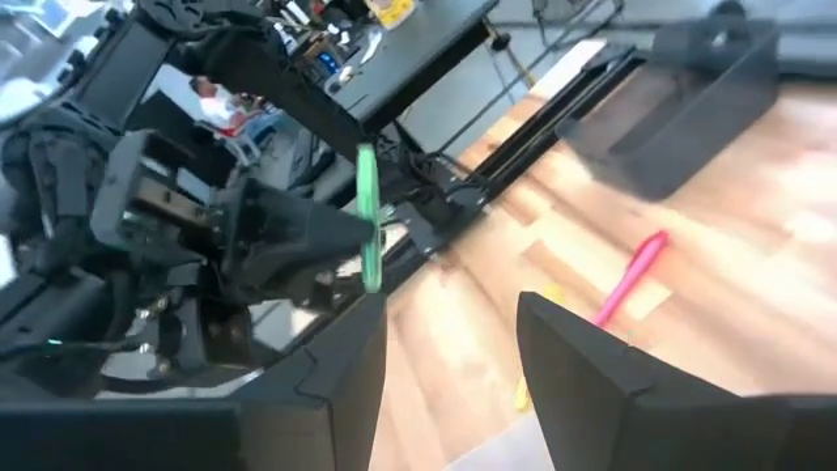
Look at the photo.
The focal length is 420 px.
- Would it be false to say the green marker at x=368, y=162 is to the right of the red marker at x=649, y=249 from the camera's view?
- yes
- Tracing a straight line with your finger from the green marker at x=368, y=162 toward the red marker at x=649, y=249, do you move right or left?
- right
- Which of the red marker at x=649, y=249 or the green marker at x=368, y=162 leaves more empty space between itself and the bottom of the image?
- the green marker
